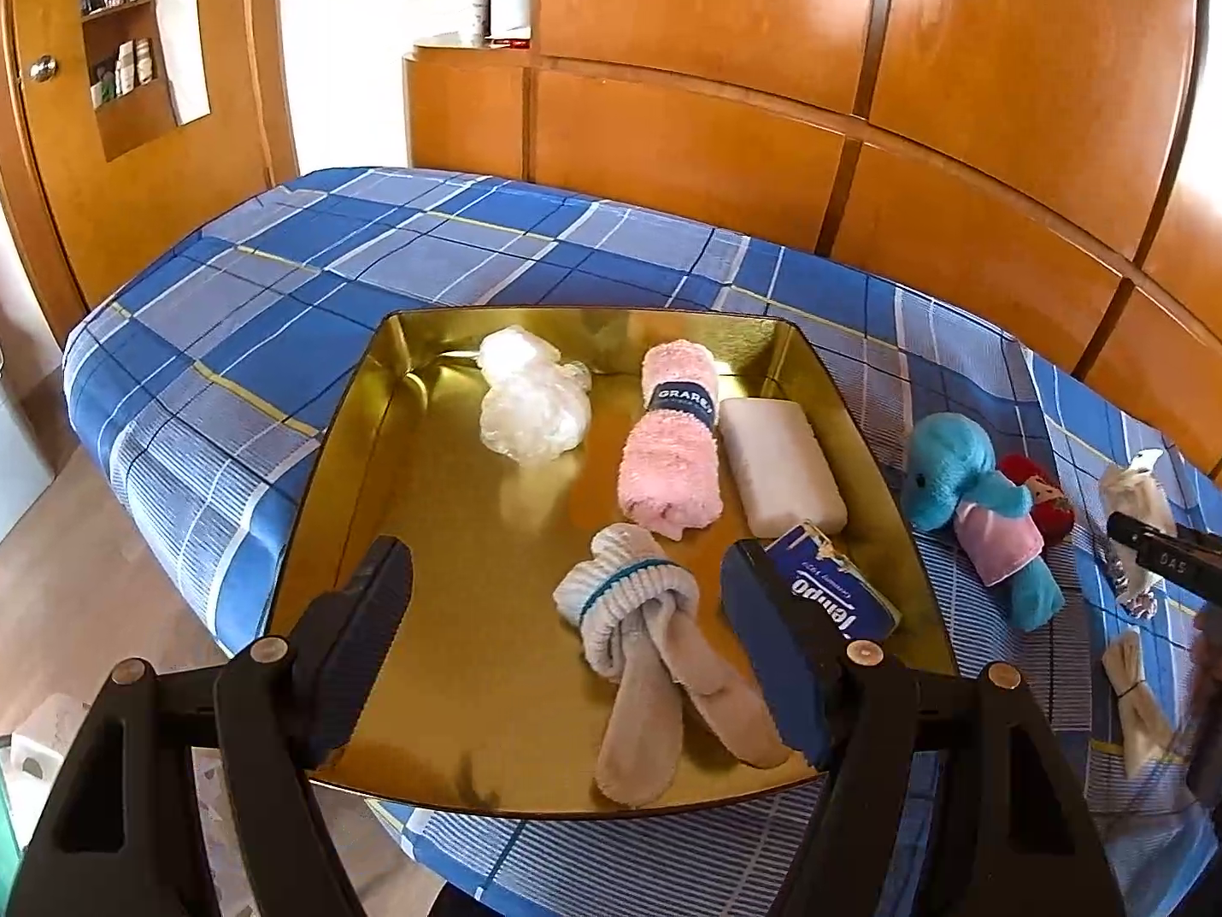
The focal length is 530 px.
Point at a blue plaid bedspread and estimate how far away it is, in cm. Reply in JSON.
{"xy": [206, 382], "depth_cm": 33.0}
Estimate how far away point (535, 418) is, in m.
0.262
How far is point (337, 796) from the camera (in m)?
0.516
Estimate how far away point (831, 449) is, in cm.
27.4
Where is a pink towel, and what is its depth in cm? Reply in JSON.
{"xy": [666, 479], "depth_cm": 23.9}
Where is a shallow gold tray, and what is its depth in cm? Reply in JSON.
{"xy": [485, 714], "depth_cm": 19.1}
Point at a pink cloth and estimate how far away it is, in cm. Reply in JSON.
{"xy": [1003, 544], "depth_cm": 20.4}
